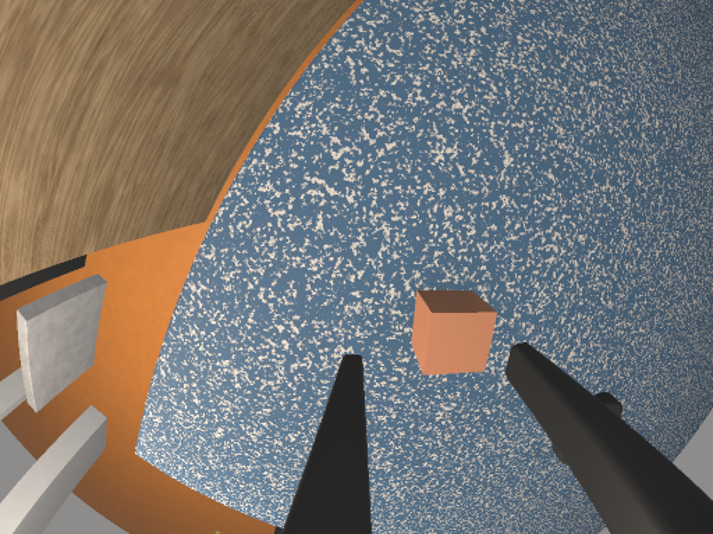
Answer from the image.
Input: How far apart, point to point, are the surface at 247,324 and the cube seen at 451,331 (centimetres)? Round it.
Output: 13
Input: quick q: the cube seen at 451,331 farther from cam than the surface at 247,324? Write 1 for yes and 0 for no.
Output: 0
Input: Please verify whether the lens is less than 81 cm from the surface at 48,255. Write 1 for yes and 0 for no.
Output: 1
Input: Range to the surface at 27,209 (centimetres)? Round it.
Output: 24
Input: What is the distance between the camera and the surface at 433,96 (centimetres)? Round it.
Output: 16
Input: From where the camera is, is the surface at 387,472 the more distant one compared to the surface at 236,135? Write 1 for yes and 0 for no.
Output: 0
